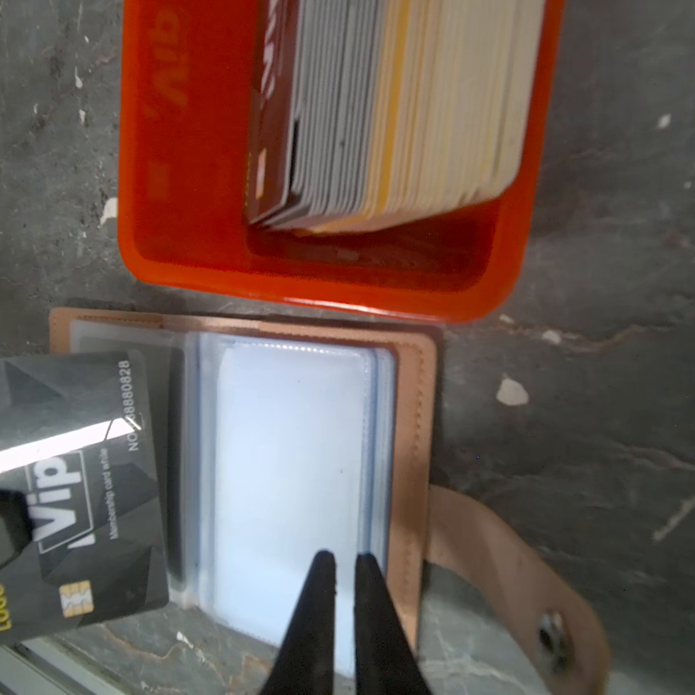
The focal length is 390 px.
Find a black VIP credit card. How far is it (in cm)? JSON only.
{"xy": [39, 423], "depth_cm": 12.1}
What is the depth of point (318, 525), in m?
0.12
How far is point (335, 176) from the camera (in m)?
0.08
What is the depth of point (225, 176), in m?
0.12
